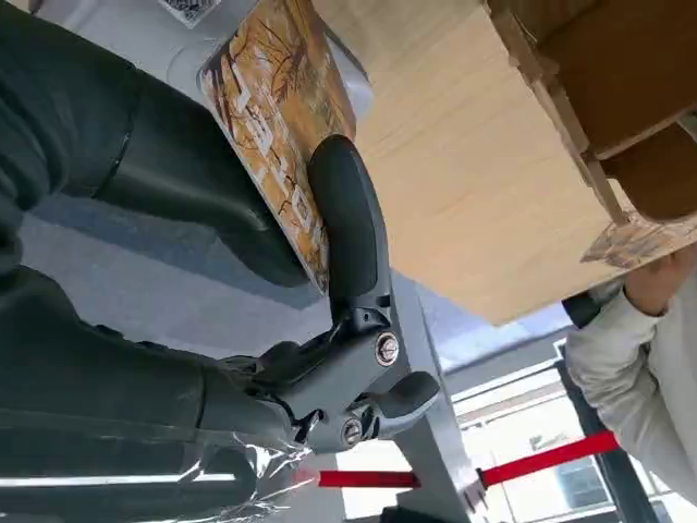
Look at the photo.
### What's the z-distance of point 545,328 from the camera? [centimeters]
About 325.7cm.

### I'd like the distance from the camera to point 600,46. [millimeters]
About 146mm.

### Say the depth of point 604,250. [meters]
About 0.487m.

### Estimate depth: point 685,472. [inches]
About 31.7in.

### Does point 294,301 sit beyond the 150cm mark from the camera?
Yes.

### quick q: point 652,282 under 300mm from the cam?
No.

